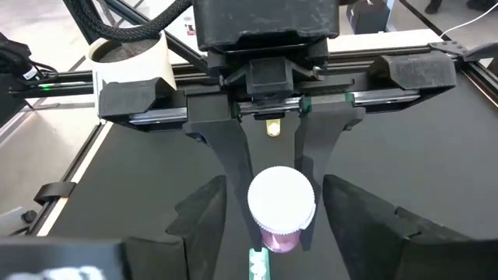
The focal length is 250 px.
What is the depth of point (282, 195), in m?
0.10
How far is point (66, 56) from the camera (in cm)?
255.2
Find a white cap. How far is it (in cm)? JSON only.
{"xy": [281, 194], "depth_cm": 10.3}
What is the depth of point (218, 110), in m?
0.14
